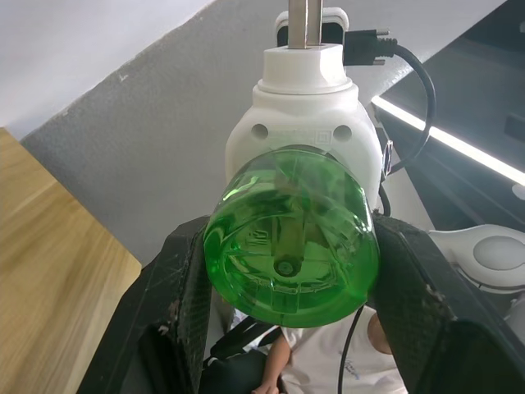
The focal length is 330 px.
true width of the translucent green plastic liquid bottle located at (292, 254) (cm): 4
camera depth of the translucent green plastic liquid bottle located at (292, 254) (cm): 8
